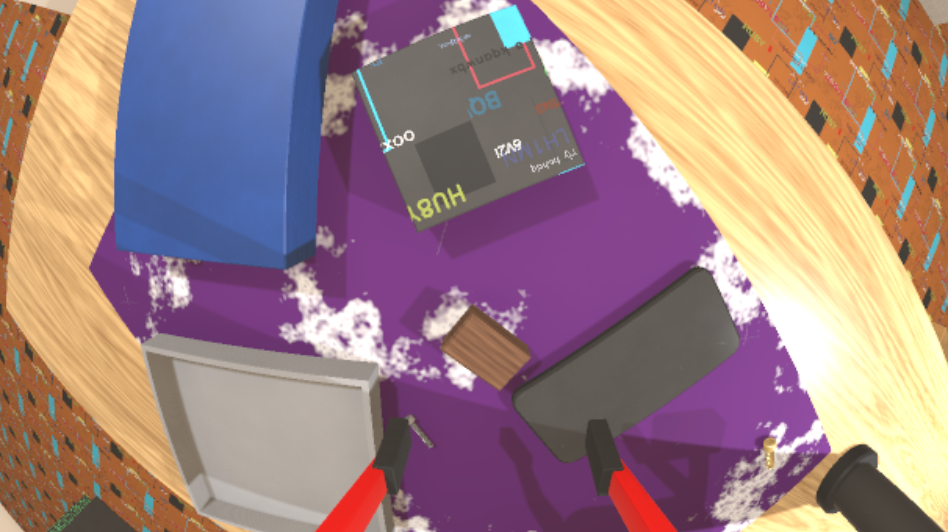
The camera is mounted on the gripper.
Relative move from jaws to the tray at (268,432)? left: 17.8 cm, then down: 8.8 cm, then forward: 8.5 cm
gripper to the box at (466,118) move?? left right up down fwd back left: 1.6 cm, then up: 12.8 cm, then forward: 7.5 cm
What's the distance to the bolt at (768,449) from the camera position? 27.6 cm
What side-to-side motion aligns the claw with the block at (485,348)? left: 0.8 cm
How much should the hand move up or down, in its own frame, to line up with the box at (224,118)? up: 13.9 cm
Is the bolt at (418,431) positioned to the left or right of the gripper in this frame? left
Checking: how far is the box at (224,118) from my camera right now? 18.3 cm
